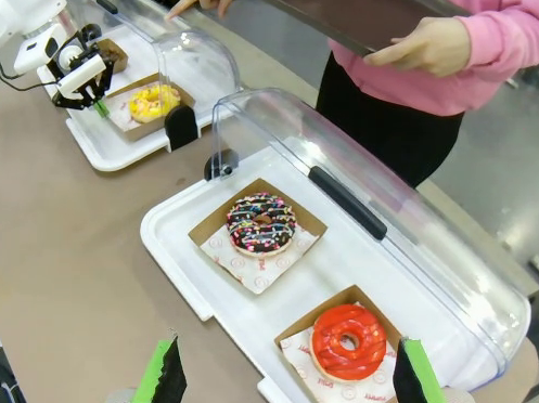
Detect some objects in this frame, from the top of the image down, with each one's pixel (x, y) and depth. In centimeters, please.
- brown cardboard tray: [107, 46], 76.9 cm
- clear plastic cover: [200, 67], 56.9 cm
- yellow frosted donut: [151, 103], 63.9 cm
- clear plastic cover: [246, 124], 42.1 cm
- brown cardboard tray: [141, 130], 62.2 cm
- white tray: [103, 146], 61.9 cm
- chocolate sprinkle donut: [257, 223], 51.7 cm
- red frosted donut: [348, 342], 45.1 cm

